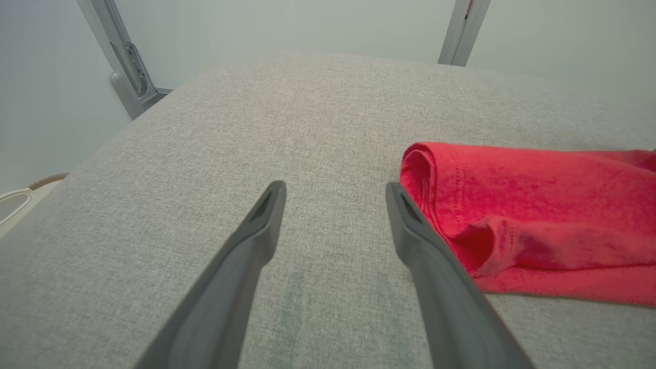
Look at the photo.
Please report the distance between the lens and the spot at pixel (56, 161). 49.1 centimeters.
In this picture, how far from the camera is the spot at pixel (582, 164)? 15.5 centimeters.
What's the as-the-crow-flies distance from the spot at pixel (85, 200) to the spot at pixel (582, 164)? 35.4 centimeters.
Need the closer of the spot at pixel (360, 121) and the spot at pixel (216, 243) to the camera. The spot at pixel (216, 243).
